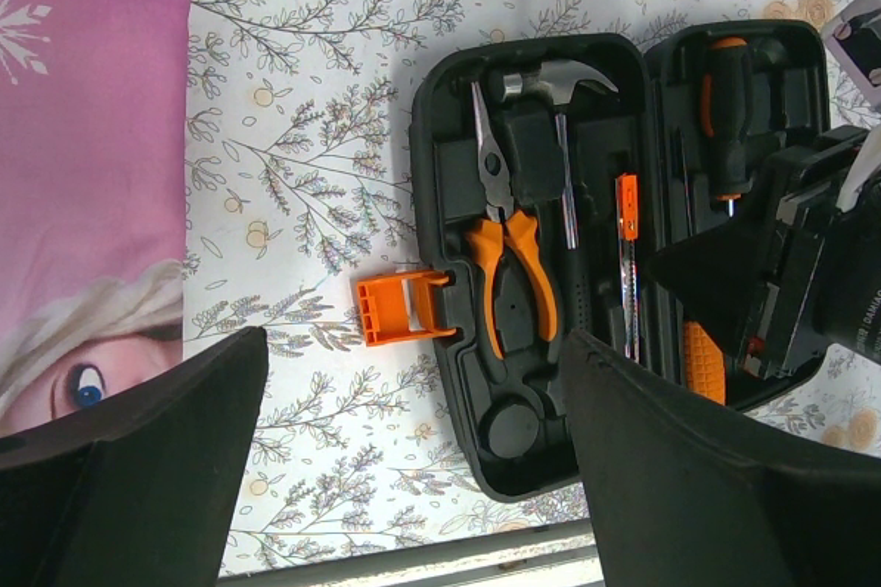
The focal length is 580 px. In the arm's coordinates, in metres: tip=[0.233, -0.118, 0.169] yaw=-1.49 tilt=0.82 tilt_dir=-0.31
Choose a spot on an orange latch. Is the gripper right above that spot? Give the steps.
Orange latch: pixel (390, 301)
Spot straight below the gripper: (297, 264)
Offset right in the image ≈ 0.048 m
Offset up in the image ≈ -0.022 m
Image right, in the arm's axes = (cos(yaw), sin(yaw)) = (cos(-1.49), sin(-1.49)) = (0.081, -0.997)
Image up, in the arm's axes = (-sin(yaw), cos(yaw)) = (0.997, 0.081)
Move = offset right × image right + offset up × image up = 0.048 × (0.081, -0.997) + (-0.022) × (0.997, 0.081) = (-0.018, -0.050) m
New position = tip + move = (0.233, -0.118) + (-0.018, -0.050) = (0.215, -0.168) m
Length of the move = √((-0.018)² + (-0.050)²) = 0.053 m
Lined up (within 0.02 m)? 0.053 ≥ 0.02, so no
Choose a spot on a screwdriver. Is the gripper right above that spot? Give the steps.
Screwdriver: pixel (728, 59)
Spot straight below the gripper: (297, 264)
Offset right in the image ≈ 0.253 m
Offset up in the image ≈ 0.119 m
Image right, in the arm's axes = (cos(yaw), sin(yaw)) = (cos(-1.49), sin(-1.49)) = (0.081, -0.997)
Image up, in the arm's axes = (-sin(yaw), cos(yaw)) = (0.997, 0.081)
Move = offset right × image right + offset up × image up = 0.253 × (0.081, -0.997) + 0.119 × (0.997, 0.081) = (0.139, -0.243) m
New position = tip + move = (0.233, -0.118) + (0.139, -0.243) = (0.372, -0.361) m
Length of the move = √(0.139² + (-0.243)²) = 0.280 m
Lined up (within 0.02 m)? 0.280 ≥ 0.02, so no
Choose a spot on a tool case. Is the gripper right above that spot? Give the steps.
Tool case: pixel (639, 132)
Spot straight below the gripper: (297, 264)
Offset right in the image ≈ 0.191 m
Offset up in the image ≈ 0.073 m
Image right, in the arm's axes = (cos(yaw), sin(yaw)) = (cos(-1.49), sin(-1.49)) = (0.081, -0.997)
Image up, in the arm's axes = (-sin(yaw), cos(yaw)) = (0.997, 0.081)
Move = offset right × image right + offset up × image up = 0.191 × (0.081, -0.997) + 0.073 × (0.997, 0.081) = (0.088, -0.185) m
New position = tip + move = (0.233, -0.118) + (0.088, -0.185) = (0.321, -0.303) m
Length of the move = √(0.088² + (-0.185)²) = 0.205 m
Lined up (within 0.02 m)? 0.205 ≥ 0.02, so no
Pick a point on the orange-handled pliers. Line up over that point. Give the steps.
Orange-handled pliers: pixel (486, 239)
Spot straight below the gripper: (297, 264)
Offset right in the image ≈ 0.095 m
Offset up in the image ≈ 0.012 m
Image right, in the arm's axes = (cos(yaw), sin(yaw)) = (cos(-1.49), sin(-1.49)) = (0.081, -0.997)
Image up, in the arm's axes = (-sin(yaw), cos(yaw)) = (0.997, 0.081)
Move = offset right × image right + offset up × image up = 0.095 × (0.081, -0.997) + 0.012 × (0.997, 0.081) = (0.020, -0.094) m
New position = tip + move = (0.233, -0.118) + (0.020, -0.094) = (0.253, -0.212) m
Length of the move = √(0.020² + (-0.094)²) = 0.096 m
Lined up to begin with (within 0.02 m)? 0.096 ≥ 0.02, so no
